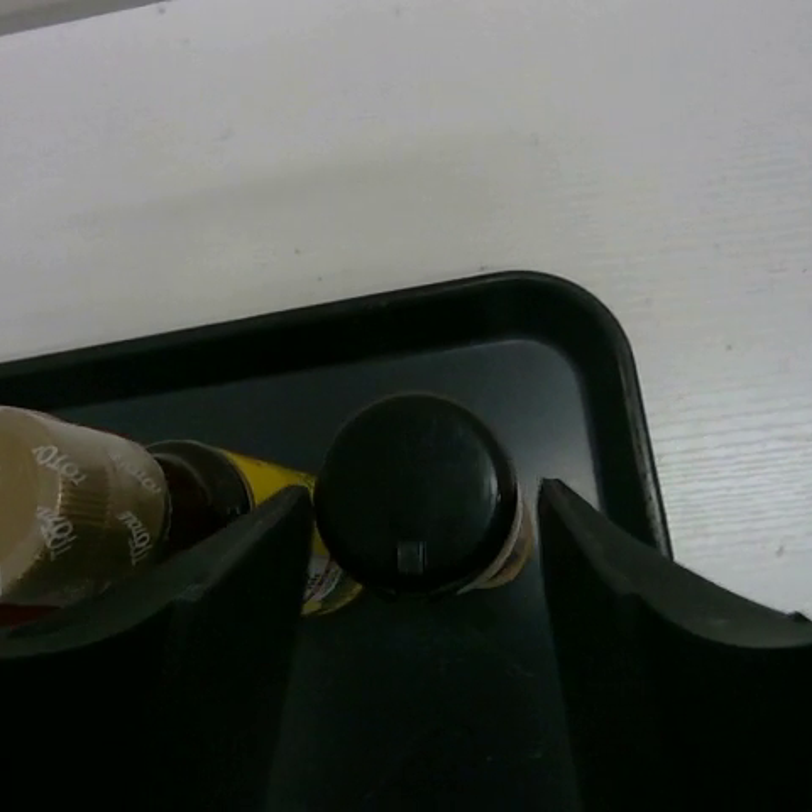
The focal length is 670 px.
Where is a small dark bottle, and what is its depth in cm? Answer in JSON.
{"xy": [422, 515], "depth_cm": 12.9}
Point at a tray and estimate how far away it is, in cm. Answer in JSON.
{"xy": [427, 706], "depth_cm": 21.9}
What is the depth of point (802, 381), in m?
0.226
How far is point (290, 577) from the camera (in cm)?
12.9
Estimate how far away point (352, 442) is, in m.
0.134
